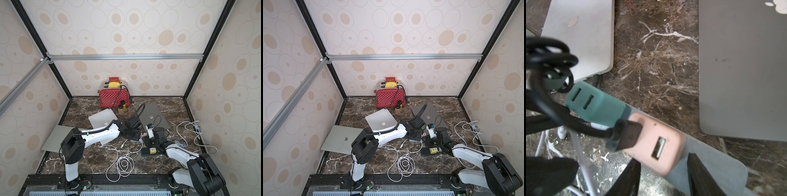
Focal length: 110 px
Is the teal adapter located at 595,105 or is point 731,8 the farther one from the camera?
Answer: point 731,8
distance the pink charger block located at 656,144 and the silver laptop located at 581,34
(Unit: millimeters) Leave out the unit.
Answer: 281
What depth would a depth sensor at the camera report for the pink charger block located at 656,144? (Unit: millimeters) Leave out the unit.
Answer: 69
Is the grey power strip located at 717,166 at a shallower depth than the silver laptop located at 581,34? Answer yes or no.
Answer: yes
Is distance camera to point 712,20 smaller than 330 mm? Answer yes or no.
Answer: yes
